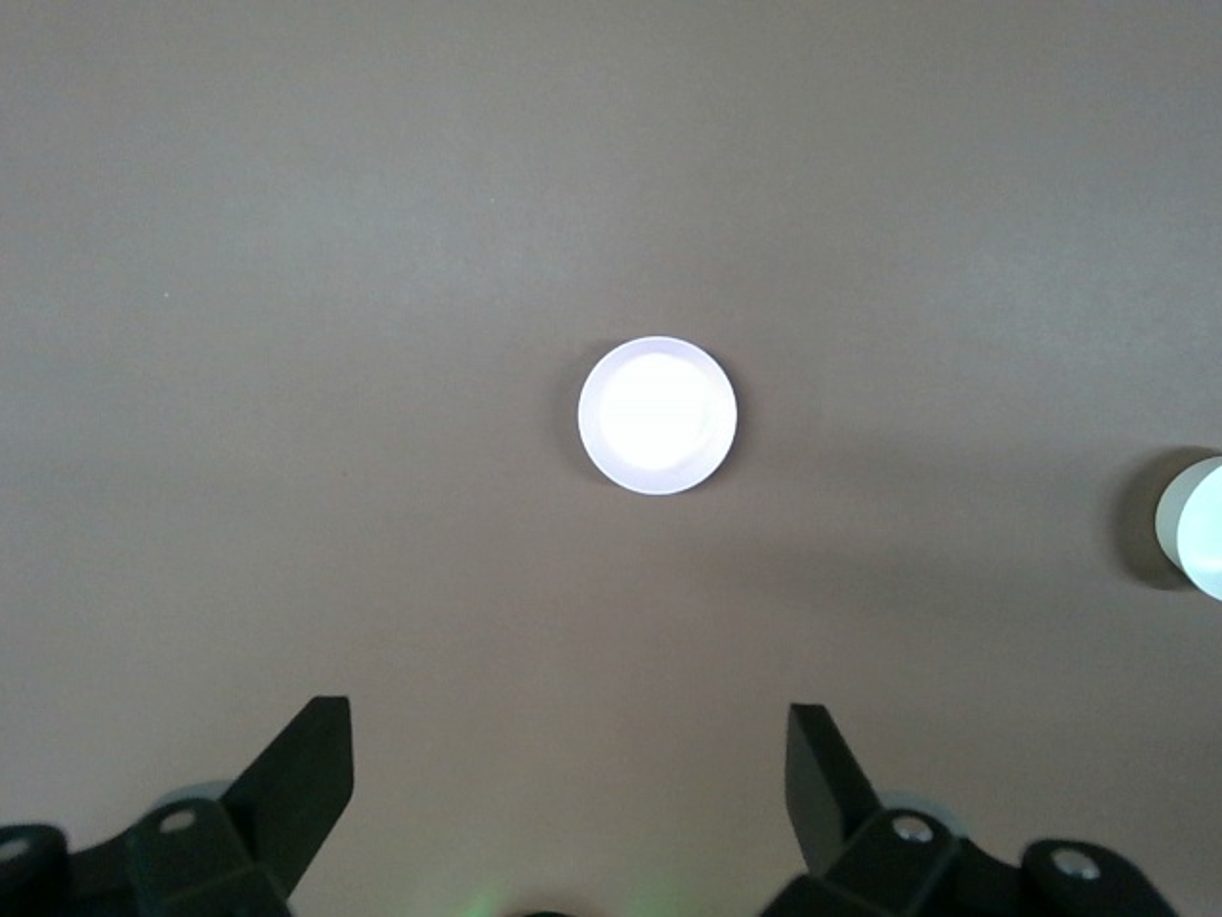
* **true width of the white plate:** 12.6 cm
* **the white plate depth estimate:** 59.3 cm
